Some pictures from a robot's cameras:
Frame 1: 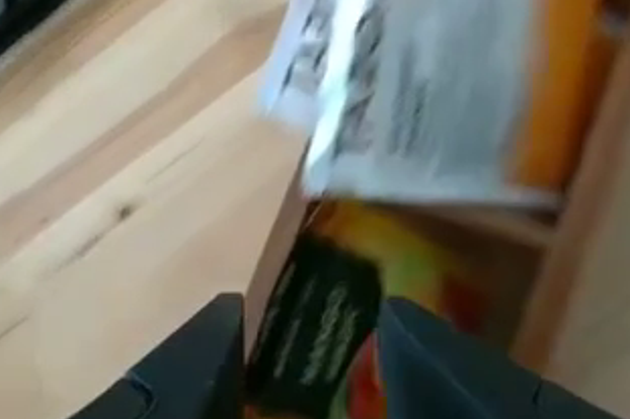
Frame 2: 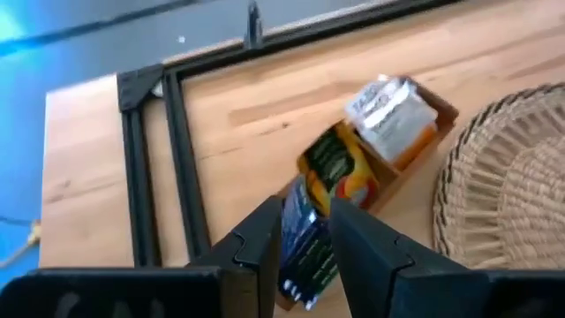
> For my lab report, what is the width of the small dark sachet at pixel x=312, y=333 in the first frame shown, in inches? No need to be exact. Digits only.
1
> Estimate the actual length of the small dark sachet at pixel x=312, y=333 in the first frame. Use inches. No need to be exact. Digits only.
2
